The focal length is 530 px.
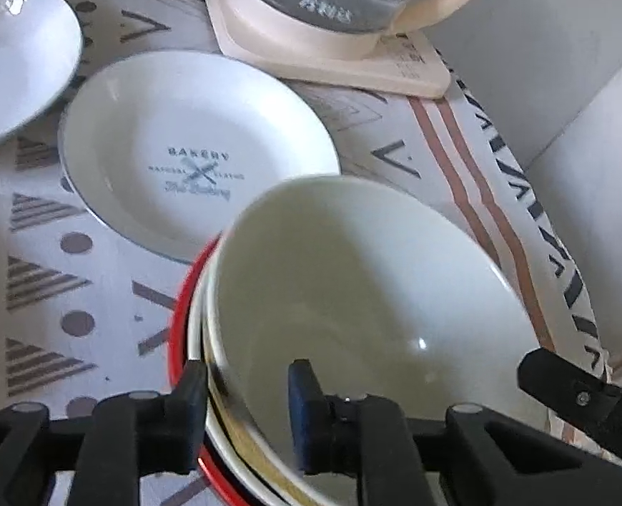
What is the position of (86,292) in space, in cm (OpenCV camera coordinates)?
(-11.7, 2.1, 26.2)

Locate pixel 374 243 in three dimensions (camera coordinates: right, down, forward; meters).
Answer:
(0.027, -0.004, 0.223)

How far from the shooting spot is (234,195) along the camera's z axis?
0.33 m

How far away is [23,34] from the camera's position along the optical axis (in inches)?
12.71

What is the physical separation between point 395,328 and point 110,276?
0.496ft

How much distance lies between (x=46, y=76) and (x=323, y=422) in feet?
1.00

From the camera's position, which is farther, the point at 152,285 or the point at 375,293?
the point at 152,285

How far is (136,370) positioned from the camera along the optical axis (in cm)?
25.4

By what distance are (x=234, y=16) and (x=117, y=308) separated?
0.26 metres

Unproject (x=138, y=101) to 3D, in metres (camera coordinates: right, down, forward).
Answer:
(-0.111, -0.099, 0.326)

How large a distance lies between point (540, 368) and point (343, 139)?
0.26 m

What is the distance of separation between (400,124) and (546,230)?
0.519 feet

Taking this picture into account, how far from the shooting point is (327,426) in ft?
0.34

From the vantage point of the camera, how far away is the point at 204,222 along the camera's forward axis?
0.31 m

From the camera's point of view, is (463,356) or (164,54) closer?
(463,356)

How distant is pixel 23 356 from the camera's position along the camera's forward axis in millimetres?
231

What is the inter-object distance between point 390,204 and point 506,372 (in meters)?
0.09

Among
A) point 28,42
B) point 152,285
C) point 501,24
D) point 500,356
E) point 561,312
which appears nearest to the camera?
point 500,356

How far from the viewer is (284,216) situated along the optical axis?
20.1 centimetres

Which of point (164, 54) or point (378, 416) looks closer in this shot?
point (378, 416)

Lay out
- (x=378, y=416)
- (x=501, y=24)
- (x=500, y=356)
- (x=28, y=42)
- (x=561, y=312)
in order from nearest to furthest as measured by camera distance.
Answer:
1. (x=378, y=416)
2. (x=500, y=356)
3. (x=28, y=42)
4. (x=561, y=312)
5. (x=501, y=24)

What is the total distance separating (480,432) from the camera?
88 millimetres

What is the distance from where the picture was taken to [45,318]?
0.25 metres
